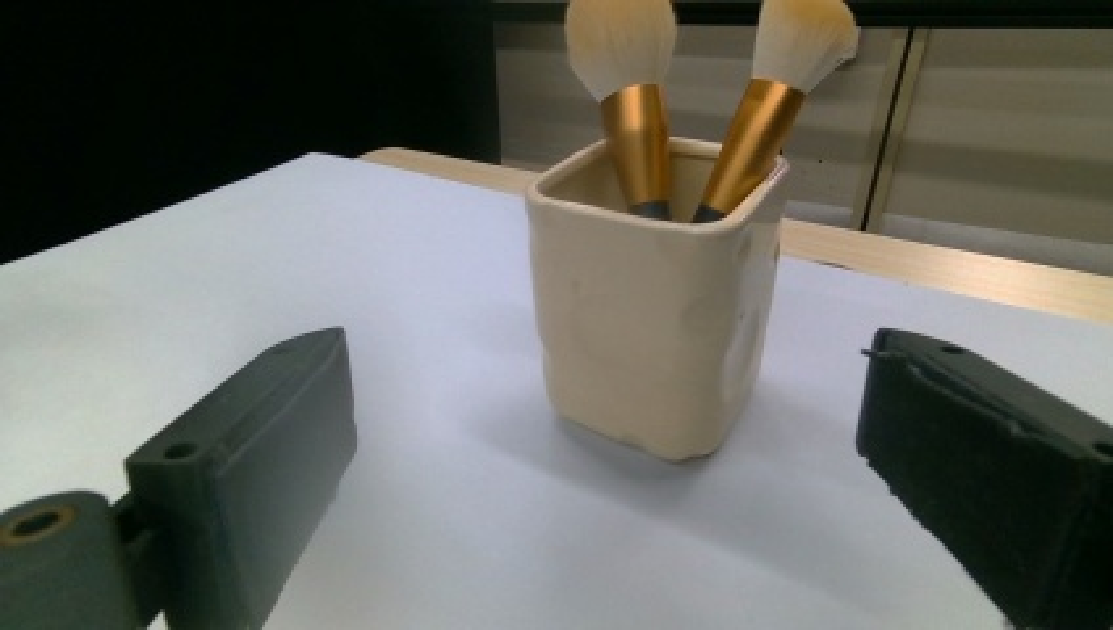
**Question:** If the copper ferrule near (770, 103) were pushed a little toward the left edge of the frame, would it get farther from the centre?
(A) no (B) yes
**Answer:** (A)

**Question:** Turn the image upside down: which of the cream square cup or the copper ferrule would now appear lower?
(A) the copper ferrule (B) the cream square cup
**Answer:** (A)

